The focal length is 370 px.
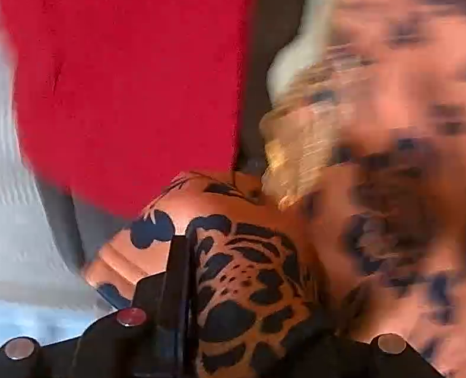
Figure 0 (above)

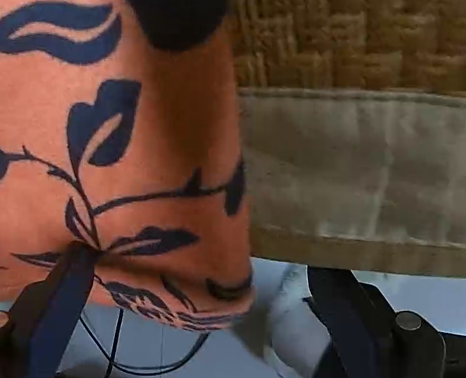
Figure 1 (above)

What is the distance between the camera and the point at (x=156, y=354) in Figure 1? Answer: About 46.2 cm.
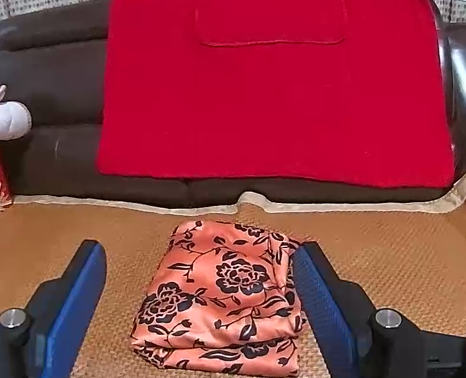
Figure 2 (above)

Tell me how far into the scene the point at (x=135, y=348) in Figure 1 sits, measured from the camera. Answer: About 47.3 cm.
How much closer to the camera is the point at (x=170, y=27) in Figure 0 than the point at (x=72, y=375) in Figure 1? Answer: 10.8 cm.
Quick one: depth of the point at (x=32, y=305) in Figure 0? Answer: About 132.4 cm.
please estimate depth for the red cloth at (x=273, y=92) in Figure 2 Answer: About 82.6 cm.
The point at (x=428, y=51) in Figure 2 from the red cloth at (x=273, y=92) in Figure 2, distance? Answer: About 42.3 cm.
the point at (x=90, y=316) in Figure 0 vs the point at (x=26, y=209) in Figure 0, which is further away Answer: The point at (x=90, y=316) in Figure 0.
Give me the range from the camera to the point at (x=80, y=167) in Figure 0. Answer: About 63.8 cm.
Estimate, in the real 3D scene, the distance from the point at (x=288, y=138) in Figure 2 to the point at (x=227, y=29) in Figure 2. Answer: About 30.9 cm.
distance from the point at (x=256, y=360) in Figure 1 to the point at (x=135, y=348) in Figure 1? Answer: About 17.5 cm.
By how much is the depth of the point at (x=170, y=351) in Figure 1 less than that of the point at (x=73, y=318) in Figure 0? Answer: 88.7 cm.
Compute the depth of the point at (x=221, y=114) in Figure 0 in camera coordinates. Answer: About 45.8 cm.
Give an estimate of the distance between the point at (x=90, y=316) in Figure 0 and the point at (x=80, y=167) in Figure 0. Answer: About 98.2 cm.
